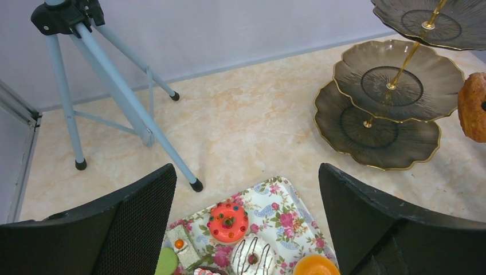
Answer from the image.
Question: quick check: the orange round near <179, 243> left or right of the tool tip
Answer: left

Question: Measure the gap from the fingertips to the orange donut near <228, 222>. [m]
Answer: 0.280

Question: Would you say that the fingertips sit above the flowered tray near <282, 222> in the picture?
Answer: Yes.

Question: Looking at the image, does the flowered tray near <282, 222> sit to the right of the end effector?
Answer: Yes.

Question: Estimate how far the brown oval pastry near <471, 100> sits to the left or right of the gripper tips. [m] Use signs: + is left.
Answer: -0.307

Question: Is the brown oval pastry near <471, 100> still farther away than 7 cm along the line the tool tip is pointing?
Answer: Yes.

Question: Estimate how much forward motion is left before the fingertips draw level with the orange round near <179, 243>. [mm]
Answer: 36

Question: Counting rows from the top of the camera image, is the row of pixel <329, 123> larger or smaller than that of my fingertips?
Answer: Smaller.

